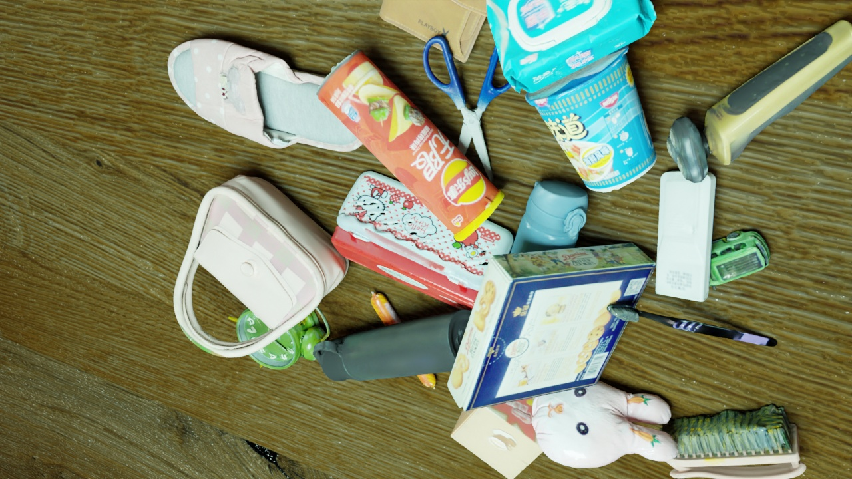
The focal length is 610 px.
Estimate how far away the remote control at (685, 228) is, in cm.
59.4
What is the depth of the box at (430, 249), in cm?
73.0
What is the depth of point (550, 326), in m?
0.621
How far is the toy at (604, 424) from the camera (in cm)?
70.2
